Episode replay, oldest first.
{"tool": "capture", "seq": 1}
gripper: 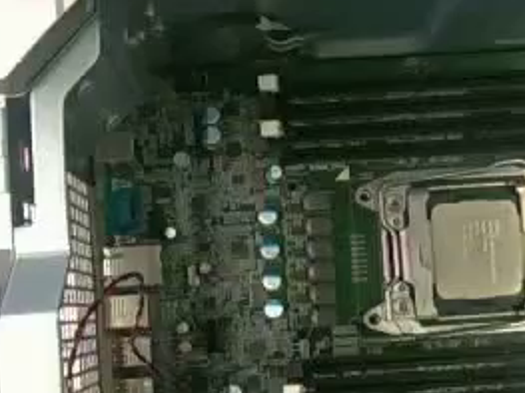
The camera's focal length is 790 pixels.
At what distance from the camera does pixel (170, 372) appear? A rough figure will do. 348 mm
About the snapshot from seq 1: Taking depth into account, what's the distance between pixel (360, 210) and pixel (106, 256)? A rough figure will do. 114 mm
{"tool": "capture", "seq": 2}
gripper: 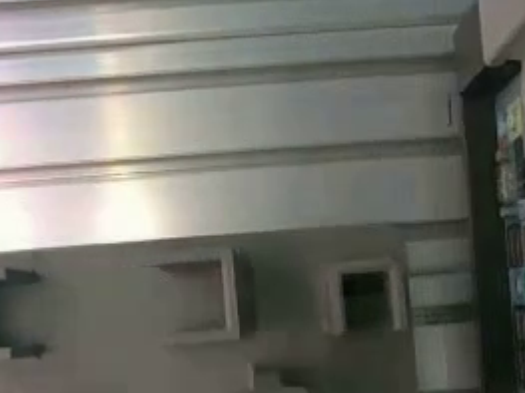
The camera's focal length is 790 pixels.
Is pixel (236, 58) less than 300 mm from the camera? no
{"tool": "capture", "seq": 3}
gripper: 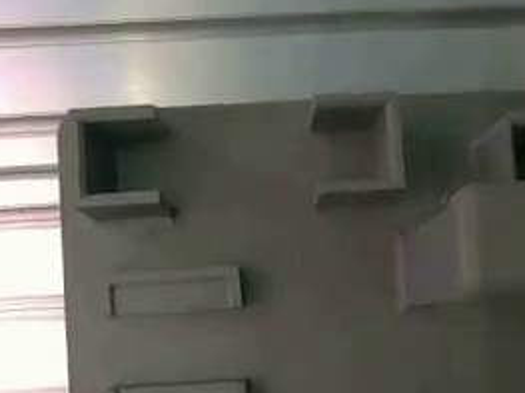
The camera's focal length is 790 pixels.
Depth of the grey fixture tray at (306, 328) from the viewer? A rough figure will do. 330 mm
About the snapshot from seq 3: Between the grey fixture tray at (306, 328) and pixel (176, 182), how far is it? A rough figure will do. 83 mm
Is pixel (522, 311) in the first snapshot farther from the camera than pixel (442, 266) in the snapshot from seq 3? yes
